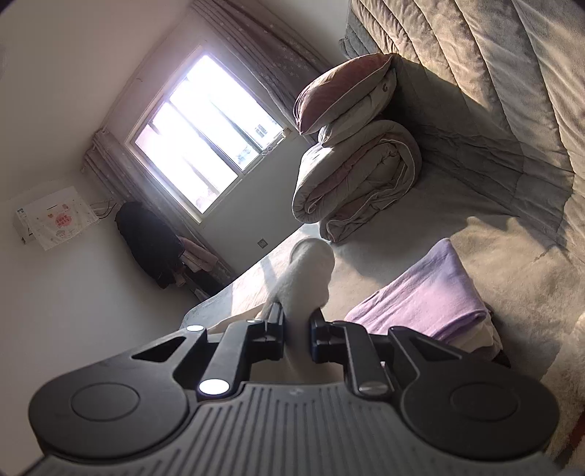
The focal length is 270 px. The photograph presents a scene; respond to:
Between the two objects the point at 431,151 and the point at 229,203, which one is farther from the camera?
the point at 229,203

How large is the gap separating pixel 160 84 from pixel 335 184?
2431 millimetres

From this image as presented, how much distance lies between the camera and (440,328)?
20.8cm

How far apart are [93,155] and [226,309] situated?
258.1cm

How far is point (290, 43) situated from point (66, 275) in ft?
9.335

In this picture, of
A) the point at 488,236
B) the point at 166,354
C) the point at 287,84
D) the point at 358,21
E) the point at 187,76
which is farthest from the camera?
the point at 187,76

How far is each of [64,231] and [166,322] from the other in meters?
1.371

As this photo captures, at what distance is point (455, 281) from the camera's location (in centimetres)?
24.2

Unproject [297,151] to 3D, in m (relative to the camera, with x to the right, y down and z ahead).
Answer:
(0.026, -0.842, 2.402)

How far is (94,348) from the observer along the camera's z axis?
166.9 centimetres

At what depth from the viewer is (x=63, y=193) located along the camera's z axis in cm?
199.7

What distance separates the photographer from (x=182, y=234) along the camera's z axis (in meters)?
2.751

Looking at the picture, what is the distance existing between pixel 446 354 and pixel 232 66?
2.693 m

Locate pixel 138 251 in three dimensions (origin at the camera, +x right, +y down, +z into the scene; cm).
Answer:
(-163.8, 8.7, 254.1)

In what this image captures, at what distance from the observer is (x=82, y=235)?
2140 millimetres

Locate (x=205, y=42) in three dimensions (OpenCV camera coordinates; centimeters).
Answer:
(-85.4, -193.3, 199.9)

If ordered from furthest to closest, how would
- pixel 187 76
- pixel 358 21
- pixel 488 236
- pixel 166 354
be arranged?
pixel 187 76
pixel 358 21
pixel 488 236
pixel 166 354

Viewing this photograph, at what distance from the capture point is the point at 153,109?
2.390m

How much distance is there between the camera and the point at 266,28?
1854 millimetres

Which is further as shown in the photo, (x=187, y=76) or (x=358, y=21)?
(x=187, y=76)

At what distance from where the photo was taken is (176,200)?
2709 millimetres

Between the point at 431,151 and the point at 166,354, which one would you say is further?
the point at 431,151
